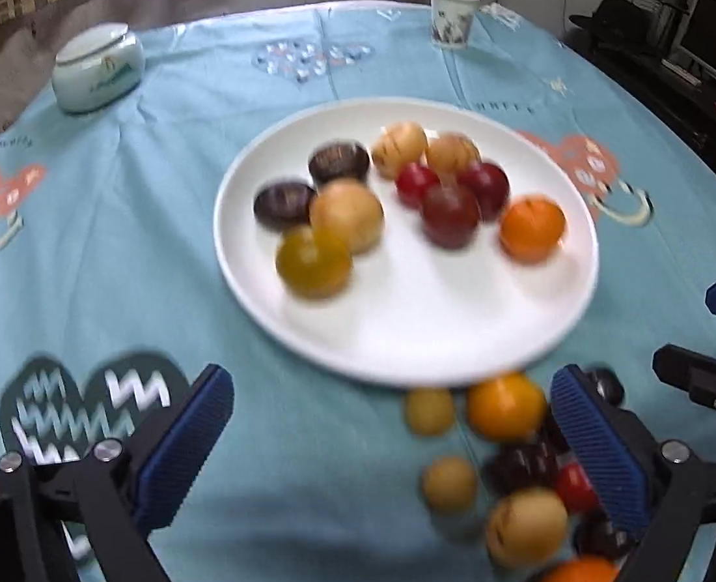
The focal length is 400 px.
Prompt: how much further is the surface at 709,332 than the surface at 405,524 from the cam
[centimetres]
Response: ~5.3 cm

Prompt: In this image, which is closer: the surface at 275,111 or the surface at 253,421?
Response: The surface at 253,421

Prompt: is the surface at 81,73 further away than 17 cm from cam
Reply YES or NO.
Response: YES

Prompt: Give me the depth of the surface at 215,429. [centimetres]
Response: ~10.3 cm

